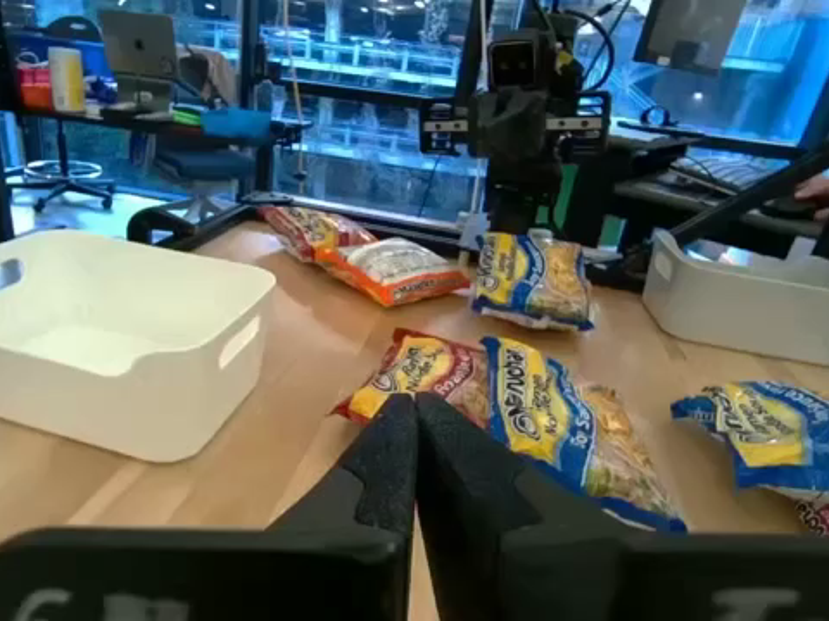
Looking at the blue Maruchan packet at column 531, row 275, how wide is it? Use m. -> 0.114 m.
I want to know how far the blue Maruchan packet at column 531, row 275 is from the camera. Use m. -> 0.546 m.
